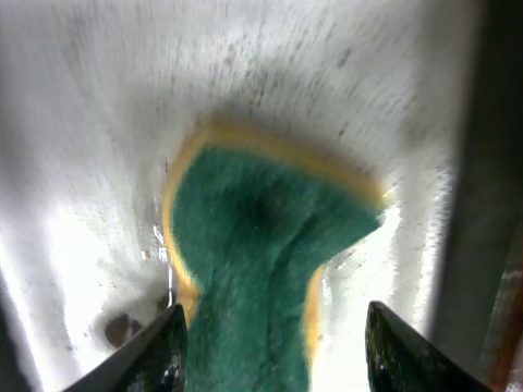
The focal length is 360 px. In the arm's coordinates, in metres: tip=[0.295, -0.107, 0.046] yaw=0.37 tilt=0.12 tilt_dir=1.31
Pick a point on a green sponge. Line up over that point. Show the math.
Green sponge: at (269, 208)
Where the gripper would land: (271, 261)
Offset right in the image ≈ 0.000 m
Offset up in the image ≈ 0.018 m
Image right, in the arm's axes = (cos(yaw), sin(yaw)) = (cos(0.37), sin(0.37)) = (0.932, 0.362)
Image up, in the arm's axes = (-sin(yaw), cos(yaw)) = (-0.362, 0.932)
Move = offset right × image right + offset up × image up = 0.000 × (0.932, 0.362) + 0.018 × (-0.362, 0.932) = (-0.007, 0.017) m
Target = tip + move = (0.295, -0.107) + (-0.007, 0.017) = (0.288, -0.090) m
Length of the move = √((-0.007)² + 0.017²) = 0.018 m
Lined up before moving (within 0.02 m)? 0.018 < 0.02, so yes
